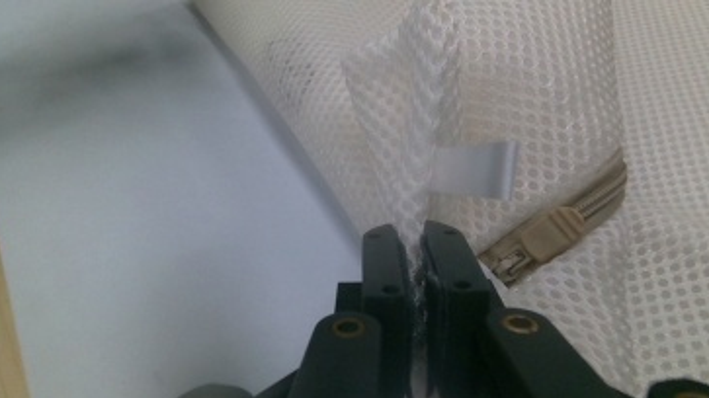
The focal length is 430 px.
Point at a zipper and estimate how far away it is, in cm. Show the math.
Location: (545, 238)
Endpoints: (551, 207), (577, 241)
Span in pixels = √((577 − 551)² + (241 − 207)²) = 43 px
True span ≈ 1.3 cm
Depth = focal length × true span / span in pixels = 430 × 1.3 / 43 = 13.0 cm
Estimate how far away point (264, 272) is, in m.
0.152
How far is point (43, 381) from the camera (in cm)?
14.2
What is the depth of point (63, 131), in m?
0.231
